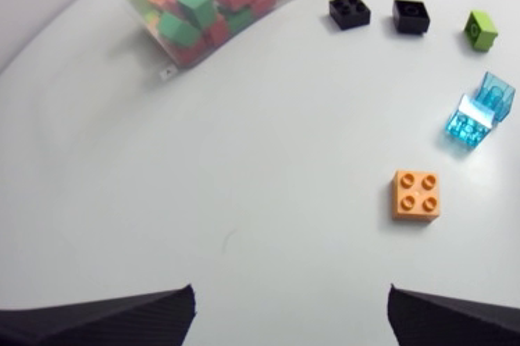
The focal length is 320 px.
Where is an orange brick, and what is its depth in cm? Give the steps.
Location: (417, 196)
Endpoints: (415, 171), (415, 220)
Size in the image = 220 - 171 = 49 px
Real size ~ 3.4 cm
Depth = focal length * real size / size in the image = 320 * 3.4 / 49 = 22.2 cm
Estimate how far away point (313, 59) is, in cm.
26.5
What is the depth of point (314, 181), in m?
0.237
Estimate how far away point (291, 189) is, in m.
0.238
